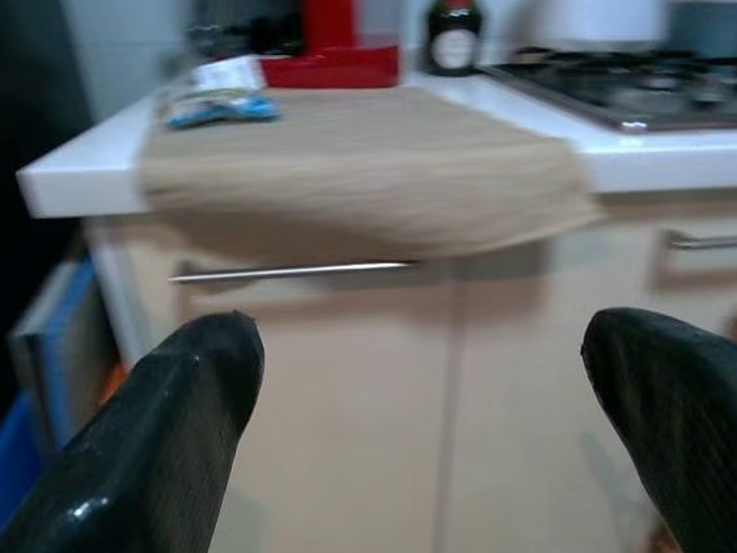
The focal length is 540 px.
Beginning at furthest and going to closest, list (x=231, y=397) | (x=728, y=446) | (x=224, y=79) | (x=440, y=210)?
1. (x=224, y=79)
2. (x=440, y=210)
3. (x=231, y=397)
4. (x=728, y=446)

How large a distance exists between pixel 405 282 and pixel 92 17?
0.743 metres

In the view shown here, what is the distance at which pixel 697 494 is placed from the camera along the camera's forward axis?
70mm

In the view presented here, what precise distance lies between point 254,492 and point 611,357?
22.08 inches

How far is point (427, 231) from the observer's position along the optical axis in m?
0.420

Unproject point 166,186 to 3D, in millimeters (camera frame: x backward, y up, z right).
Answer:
(-418, 70, -158)

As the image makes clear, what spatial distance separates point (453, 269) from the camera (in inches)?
18.86

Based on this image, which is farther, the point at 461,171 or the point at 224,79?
the point at 224,79

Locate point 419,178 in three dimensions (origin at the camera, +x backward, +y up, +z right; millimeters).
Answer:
(-420, 77, 40)

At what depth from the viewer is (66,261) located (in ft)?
1.712

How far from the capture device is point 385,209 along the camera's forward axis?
0.419 meters

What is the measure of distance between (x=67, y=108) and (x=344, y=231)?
25.37 inches

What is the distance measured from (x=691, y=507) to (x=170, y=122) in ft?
1.792

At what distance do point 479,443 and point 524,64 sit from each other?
55.8 cm

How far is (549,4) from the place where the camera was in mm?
759

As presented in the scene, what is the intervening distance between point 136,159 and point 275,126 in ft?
0.485

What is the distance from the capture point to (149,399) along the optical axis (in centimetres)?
6.7

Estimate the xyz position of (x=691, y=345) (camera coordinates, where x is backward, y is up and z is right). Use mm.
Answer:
(-75, -10, 46)

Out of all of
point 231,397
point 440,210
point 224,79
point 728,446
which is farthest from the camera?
point 224,79

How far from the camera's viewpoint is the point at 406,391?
1.770 ft

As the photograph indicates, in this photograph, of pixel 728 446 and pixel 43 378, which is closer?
pixel 728 446

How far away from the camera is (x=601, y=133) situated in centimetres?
49.2

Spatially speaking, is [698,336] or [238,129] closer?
[698,336]
